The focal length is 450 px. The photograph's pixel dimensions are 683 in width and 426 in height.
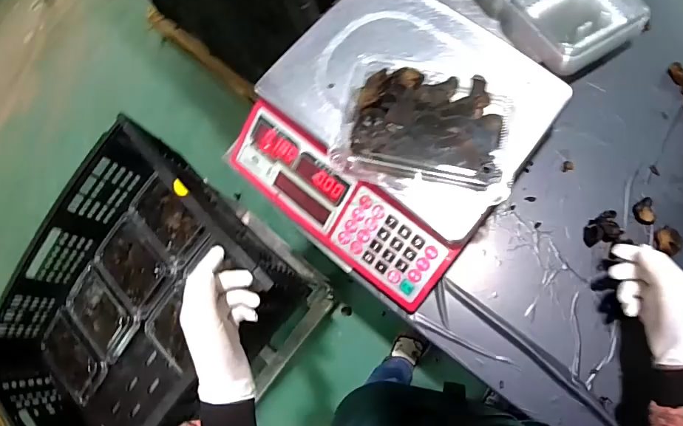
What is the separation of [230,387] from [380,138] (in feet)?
0.875

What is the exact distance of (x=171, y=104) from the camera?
160.9 cm

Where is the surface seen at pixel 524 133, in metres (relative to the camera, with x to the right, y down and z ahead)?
(0.183, -0.082, 0.426)

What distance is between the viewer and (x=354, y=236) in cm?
50.9

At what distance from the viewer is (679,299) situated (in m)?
0.346

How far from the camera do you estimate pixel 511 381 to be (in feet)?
1.585

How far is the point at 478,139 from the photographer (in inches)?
15.77

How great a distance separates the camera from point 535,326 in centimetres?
48.6

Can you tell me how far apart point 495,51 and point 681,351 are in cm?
37.3

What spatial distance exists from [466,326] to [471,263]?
0.076 m

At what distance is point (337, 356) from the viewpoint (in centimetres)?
125.4

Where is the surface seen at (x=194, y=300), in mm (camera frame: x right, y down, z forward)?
(-145, 83, 419)

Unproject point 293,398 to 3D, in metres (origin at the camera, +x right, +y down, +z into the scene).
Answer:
(-0.159, 0.544, 1.260)

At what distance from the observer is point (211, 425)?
376 millimetres

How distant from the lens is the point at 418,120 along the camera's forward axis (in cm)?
40.6

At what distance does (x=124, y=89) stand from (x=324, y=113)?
156.6 centimetres
